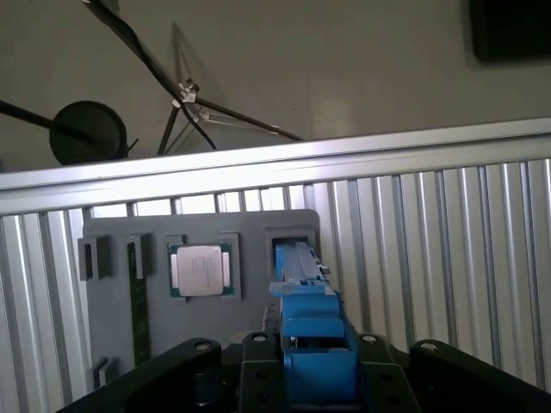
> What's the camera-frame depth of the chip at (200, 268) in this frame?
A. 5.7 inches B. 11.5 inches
B. 11.5 inches
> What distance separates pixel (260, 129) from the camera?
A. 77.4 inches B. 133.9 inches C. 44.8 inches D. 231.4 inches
C. 44.8 inches
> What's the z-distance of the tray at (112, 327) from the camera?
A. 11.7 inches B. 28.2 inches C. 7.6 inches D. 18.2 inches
A. 11.7 inches
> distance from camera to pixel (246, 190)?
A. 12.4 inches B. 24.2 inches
A. 12.4 inches
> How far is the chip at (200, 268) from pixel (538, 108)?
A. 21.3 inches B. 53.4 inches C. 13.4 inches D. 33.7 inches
B. 53.4 inches
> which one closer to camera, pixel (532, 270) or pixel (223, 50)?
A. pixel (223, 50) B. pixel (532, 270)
B. pixel (532, 270)
